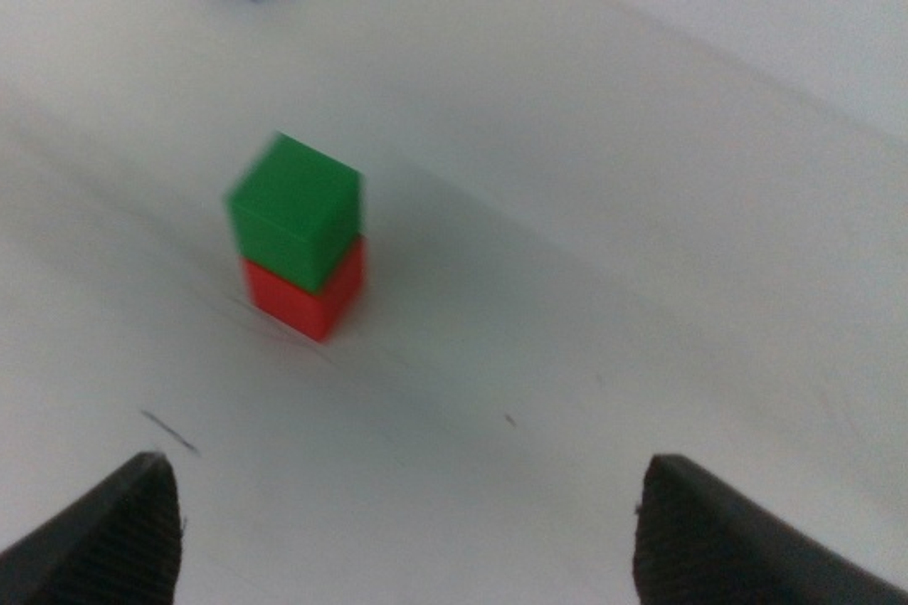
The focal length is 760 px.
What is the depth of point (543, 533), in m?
0.400
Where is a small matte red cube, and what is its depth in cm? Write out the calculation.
Pixel: (311, 311)
Edges: (257, 303), (361, 285)
Apparent size = √((361 − 257)² + (303 − 285)²) = 106 px
Physical size ≈ 6.4 cm
Distance from the camera = focal length × physical size ÷ apparent size = 760 × 6.4 ÷ 106 = 45.9 cm
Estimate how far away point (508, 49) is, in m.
0.584
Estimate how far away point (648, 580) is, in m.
0.114
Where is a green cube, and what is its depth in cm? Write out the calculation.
Pixel: (293, 200)
Edges: (264, 266), (325, 155)
Apparent size = √((325 − 264)² + (266 − 155)²) = 127 px
Physical size ≈ 6.7 cm
Distance from the camera = focal length × physical size ÷ apparent size = 760 × 6.7 ÷ 127 = 40.1 cm
